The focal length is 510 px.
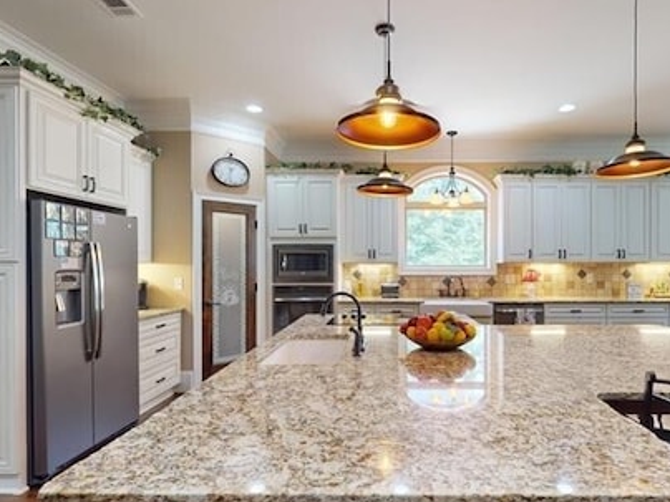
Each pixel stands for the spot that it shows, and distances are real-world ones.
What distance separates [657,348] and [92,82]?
4.68 metres

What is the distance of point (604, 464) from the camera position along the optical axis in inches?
39.1

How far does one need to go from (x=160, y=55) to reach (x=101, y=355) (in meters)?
2.20

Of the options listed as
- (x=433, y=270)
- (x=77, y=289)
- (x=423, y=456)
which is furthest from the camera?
(x=433, y=270)

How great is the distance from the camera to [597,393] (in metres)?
1.65

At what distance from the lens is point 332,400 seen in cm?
154

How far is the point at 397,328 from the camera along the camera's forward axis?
3.24 m

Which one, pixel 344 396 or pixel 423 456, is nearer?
pixel 423 456

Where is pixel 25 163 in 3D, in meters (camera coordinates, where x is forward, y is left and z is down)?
(3.10, 1.75, -0.50)

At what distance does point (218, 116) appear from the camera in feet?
17.3

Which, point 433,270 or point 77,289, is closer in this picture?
point 77,289

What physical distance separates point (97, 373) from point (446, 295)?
13.0 feet

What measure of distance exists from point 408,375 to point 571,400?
595 millimetres

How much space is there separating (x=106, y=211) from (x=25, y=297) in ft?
3.82

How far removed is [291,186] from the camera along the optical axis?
5.87 m

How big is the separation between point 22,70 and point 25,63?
0.26 ft

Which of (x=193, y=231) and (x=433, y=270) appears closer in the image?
(x=193, y=231)

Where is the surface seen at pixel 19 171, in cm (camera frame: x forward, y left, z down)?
(306, 176, -44)

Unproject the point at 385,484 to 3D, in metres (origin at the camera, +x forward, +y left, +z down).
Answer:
(0.95, -0.10, 0.45)

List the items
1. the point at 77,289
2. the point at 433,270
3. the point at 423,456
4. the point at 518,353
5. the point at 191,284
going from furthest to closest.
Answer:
1. the point at 433,270
2. the point at 191,284
3. the point at 77,289
4. the point at 518,353
5. the point at 423,456

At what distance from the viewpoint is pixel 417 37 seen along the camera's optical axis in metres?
3.40

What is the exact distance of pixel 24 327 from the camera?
122 inches

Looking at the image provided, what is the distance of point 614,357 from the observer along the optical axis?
2.21m
